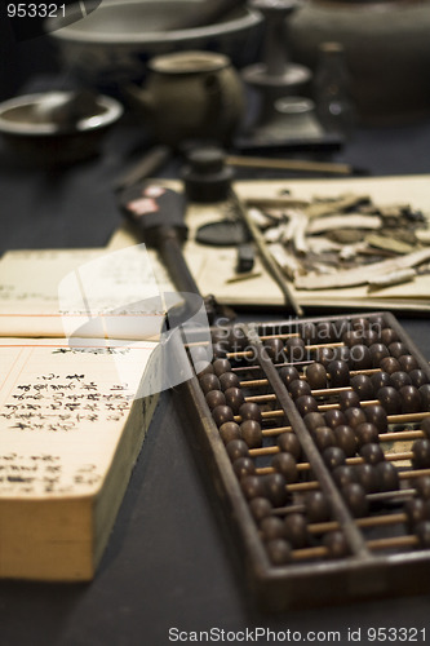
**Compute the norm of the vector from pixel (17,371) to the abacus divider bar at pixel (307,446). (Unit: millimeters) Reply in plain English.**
About 257 millimetres, straight-line.

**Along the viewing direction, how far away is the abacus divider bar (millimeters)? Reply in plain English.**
Somewhere near 937 millimetres.

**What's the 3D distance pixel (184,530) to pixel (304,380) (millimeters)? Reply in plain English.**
Around 194 millimetres.

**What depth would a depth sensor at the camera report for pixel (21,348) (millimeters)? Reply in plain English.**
Looks like 1033 millimetres.

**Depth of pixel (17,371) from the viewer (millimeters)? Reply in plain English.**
I'd say 1002 millimetres.

